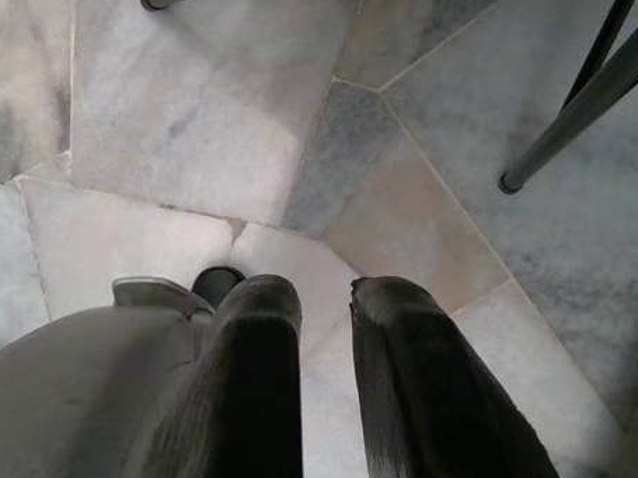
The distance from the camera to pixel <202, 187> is 62.4 cm.
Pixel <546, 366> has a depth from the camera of 66.0 cm.
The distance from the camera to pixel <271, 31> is 62.9 cm.
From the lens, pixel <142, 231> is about 61.8 cm away.
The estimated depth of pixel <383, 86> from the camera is 64.0 cm.
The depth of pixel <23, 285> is 60.6 cm.
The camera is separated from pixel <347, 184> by 63.8 cm.
